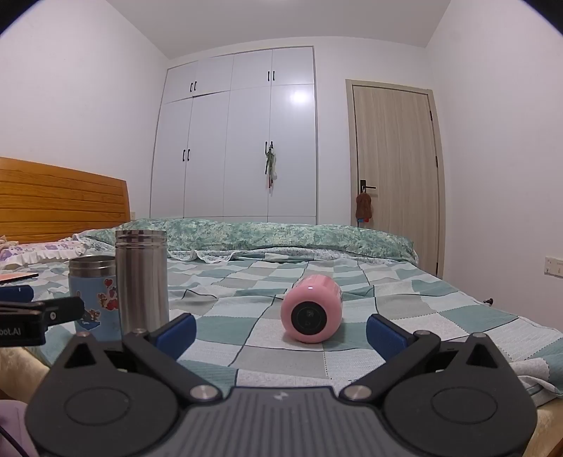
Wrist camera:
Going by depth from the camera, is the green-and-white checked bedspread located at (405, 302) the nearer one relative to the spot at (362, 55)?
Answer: Yes
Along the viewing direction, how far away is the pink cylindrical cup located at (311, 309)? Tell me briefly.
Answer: It's about 1 foot away.
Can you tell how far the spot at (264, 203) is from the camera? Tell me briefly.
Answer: Close to 8 feet.
